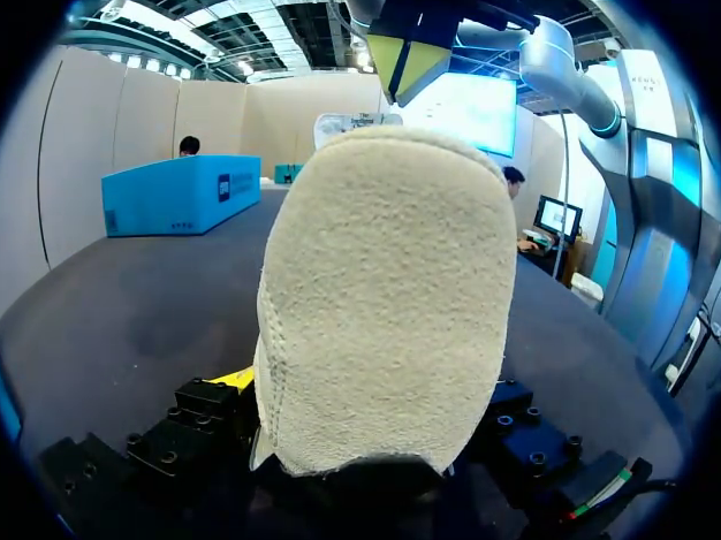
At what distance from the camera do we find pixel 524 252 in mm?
1627

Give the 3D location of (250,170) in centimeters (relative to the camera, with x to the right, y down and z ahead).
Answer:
(-29.1, -26.6, 56.5)

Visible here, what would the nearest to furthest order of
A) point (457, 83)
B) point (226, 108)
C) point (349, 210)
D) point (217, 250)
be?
point (349, 210), point (217, 250), point (457, 83), point (226, 108)

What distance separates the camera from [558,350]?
0.558ft

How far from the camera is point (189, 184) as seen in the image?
317mm

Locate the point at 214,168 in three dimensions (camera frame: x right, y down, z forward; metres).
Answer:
(-0.269, -0.191, 0.366)

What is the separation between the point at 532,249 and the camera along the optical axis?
1669mm

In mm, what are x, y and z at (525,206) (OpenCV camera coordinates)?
(1765, -687, 2106)

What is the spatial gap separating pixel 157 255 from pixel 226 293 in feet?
0.61

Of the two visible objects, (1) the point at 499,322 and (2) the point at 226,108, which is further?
(2) the point at 226,108

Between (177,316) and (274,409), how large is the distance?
175 mm

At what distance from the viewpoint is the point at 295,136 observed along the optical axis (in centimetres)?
214.4

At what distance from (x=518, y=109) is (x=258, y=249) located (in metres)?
2.76

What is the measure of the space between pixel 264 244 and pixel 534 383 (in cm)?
36.5

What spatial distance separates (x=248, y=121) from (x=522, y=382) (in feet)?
9.60

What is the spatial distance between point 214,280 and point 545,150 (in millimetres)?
2978

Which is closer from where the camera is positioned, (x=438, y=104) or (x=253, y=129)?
(x=438, y=104)

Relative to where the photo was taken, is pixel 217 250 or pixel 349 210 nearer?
pixel 349 210

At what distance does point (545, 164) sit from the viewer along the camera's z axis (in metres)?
1.88

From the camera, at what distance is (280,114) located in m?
2.06

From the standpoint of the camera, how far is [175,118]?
152.1cm

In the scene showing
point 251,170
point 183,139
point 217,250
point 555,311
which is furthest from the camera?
point 183,139

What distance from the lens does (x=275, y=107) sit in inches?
79.92
